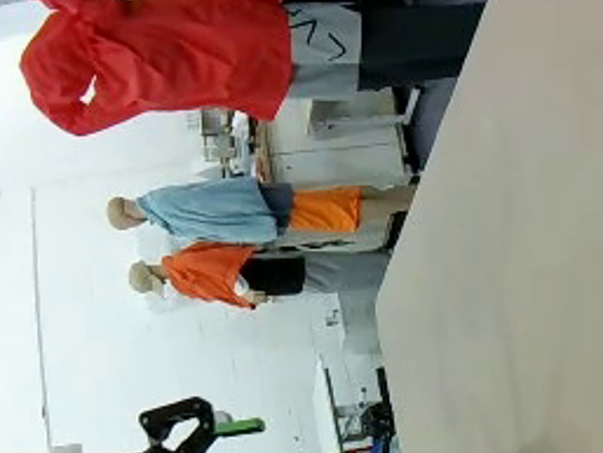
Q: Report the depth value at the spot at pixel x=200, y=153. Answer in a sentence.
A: Relative to the camera, the spot at pixel x=200, y=153 sits at a depth of 5.96 m.
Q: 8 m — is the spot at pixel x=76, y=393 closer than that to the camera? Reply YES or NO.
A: YES
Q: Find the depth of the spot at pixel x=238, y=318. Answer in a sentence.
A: The z-distance from the camera to the spot at pixel x=238, y=318 is 5.81 m.
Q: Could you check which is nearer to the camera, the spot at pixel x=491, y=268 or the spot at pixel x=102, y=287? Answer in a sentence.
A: Comparing how far the spot at pixel x=491, y=268 and the spot at pixel x=102, y=287 are from the camera, the nearer is the spot at pixel x=491, y=268.
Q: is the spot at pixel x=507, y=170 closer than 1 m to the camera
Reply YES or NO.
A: YES
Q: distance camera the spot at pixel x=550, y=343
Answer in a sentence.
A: The estimated depth of the spot at pixel x=550, y=343 from the camera is 0.58 m.
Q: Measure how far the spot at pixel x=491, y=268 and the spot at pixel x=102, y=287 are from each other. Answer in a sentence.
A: The spot at pixel x=491, y=268 and the spot at pixel x=102, y=287 sit about 5.29 m from each other.
